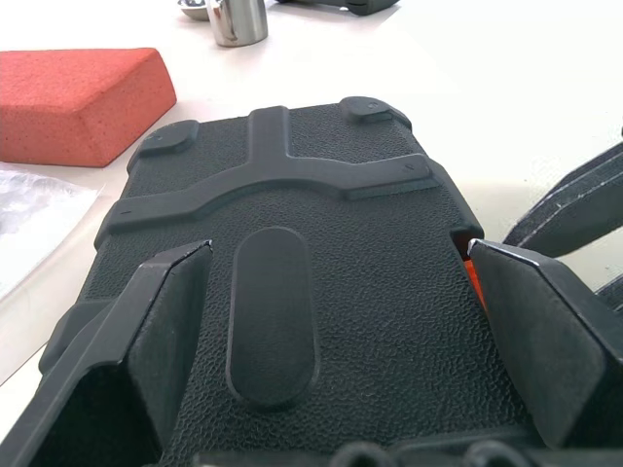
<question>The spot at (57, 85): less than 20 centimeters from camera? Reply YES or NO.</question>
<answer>NO</answer>
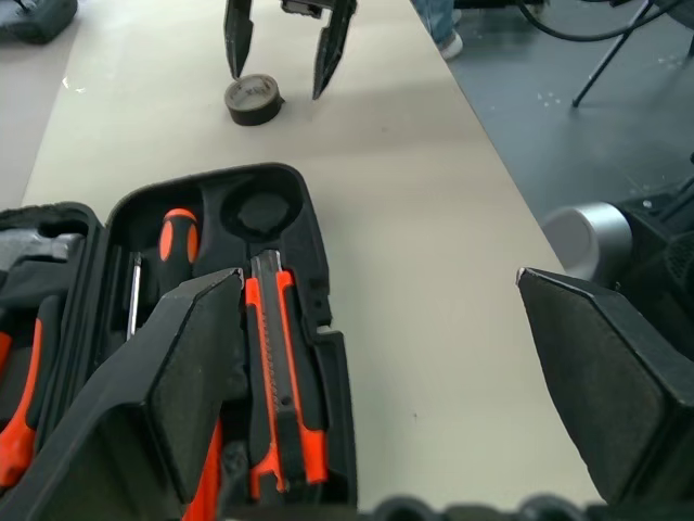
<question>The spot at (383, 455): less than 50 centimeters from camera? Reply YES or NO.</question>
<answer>YES</answer>
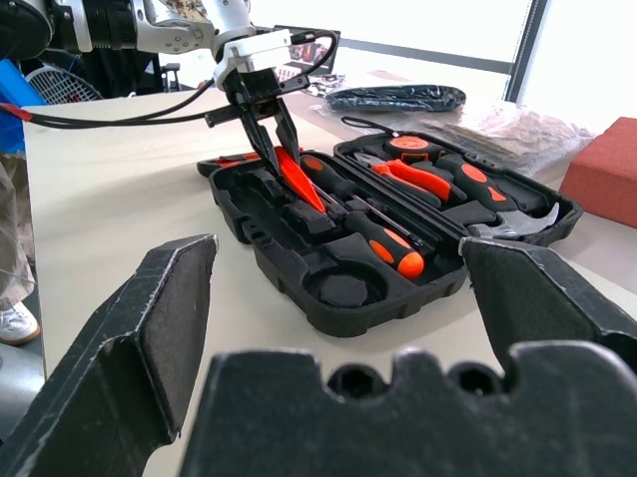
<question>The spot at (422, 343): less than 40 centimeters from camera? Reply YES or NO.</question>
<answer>YES</answer>
